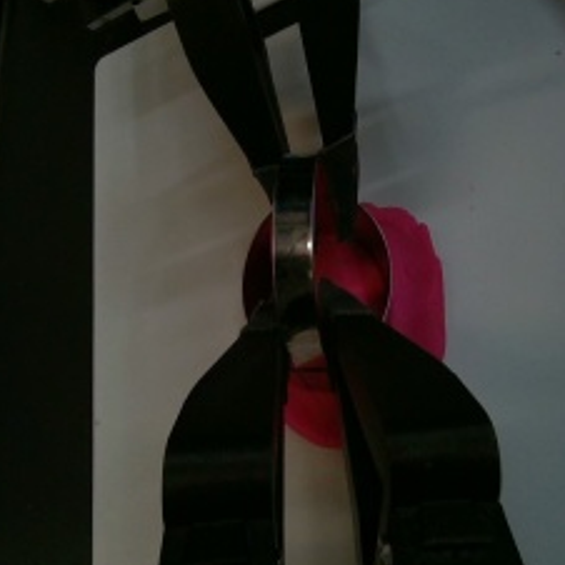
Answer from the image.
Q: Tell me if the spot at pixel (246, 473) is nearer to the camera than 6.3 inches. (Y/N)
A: Y
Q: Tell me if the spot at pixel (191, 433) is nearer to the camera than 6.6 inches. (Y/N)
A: Y
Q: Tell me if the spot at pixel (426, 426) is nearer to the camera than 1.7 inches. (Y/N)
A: N
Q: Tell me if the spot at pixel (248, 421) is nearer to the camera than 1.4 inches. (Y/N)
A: N
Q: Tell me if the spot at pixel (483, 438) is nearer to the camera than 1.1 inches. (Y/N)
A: N
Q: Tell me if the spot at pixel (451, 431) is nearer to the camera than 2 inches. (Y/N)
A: N
